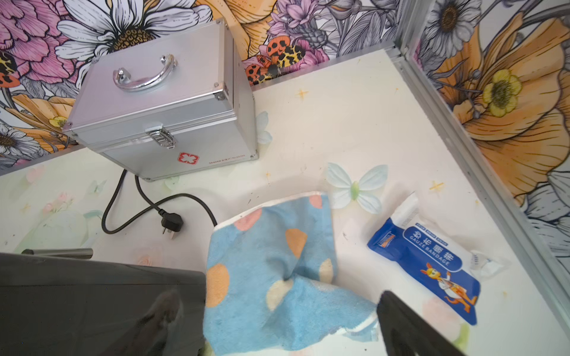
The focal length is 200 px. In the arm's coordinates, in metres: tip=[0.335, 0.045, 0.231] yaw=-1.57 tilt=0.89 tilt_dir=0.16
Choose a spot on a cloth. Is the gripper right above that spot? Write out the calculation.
Cloth: pixel (276, 304)
Where the gripper would land: (306, 287)
Gap right in the image ≈ -0.036 m
Gap up in the image ≈ -0.017 m
Image right, in the arm's axes = (cos(yaw), sin(yaw)) = (cos(-1.57), sin(-1.57)) = (0.001, -1.000)
Image up, in the arm's axes = (-sin(yaw), cos(yaw)) = (1.000, 0.001)
Move = gap right · image right + gap up · image up = -0.036 · (0.001, -1.000) + (-0.017) · (1.000, 0.001) = (-0.017, 0.036) m
Goal = tip + move = (0.335, 0.045) + (-0.017, 0.036) = (0.318, 0.081) m
Length of the move = √((-0.017)² + 0.036²) = 0.040 m
Lined up (within 0.02 m)? 0.040 ≥ 0.02, so no
